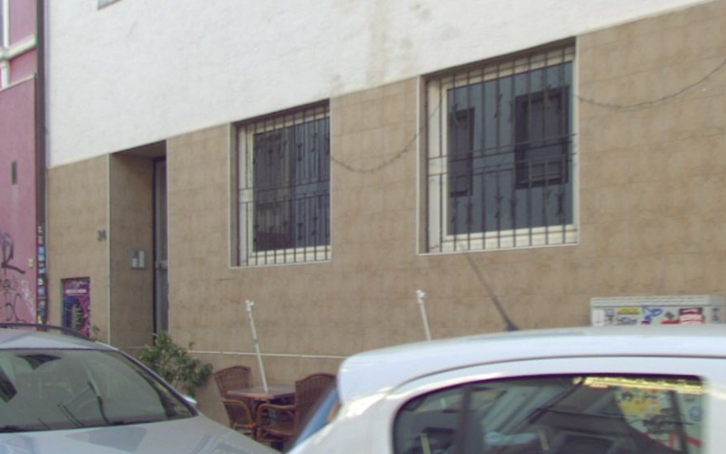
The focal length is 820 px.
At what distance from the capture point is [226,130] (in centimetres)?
853

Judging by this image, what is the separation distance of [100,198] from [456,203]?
204 inches

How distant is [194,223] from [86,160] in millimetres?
2294

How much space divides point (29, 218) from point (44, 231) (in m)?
0.43

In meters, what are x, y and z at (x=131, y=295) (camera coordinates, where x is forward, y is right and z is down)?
(9.99, -2.85, 0.81)

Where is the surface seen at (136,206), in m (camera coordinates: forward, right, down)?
(10.13, -2.80, -0.24)

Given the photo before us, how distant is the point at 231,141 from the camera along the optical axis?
27.8 ft

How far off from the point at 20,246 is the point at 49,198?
0.86m

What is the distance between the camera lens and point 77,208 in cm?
1033

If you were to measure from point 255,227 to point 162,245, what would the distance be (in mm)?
2281

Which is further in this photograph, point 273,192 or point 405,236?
point 273,192

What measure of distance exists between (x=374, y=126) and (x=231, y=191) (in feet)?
6.43

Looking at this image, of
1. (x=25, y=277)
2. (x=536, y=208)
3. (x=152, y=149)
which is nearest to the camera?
(x=536, y=208)

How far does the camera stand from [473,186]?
22.6 feet

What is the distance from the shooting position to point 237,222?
8408mm

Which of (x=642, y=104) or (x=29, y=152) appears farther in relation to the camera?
(x=29, y=152)

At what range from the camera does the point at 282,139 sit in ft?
26.3

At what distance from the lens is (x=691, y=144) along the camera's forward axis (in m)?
5.44

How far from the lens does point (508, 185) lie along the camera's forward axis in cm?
651

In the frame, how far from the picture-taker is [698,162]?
537 cm

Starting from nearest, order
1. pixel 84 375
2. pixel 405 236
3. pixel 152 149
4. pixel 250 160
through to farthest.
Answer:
pixel 84 375 < pixel 405 236 < pixel 250 160 < pixel 152 149

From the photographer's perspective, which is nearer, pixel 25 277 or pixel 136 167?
pixel 136 167

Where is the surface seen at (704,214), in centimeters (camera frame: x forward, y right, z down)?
(533, 219, -7)
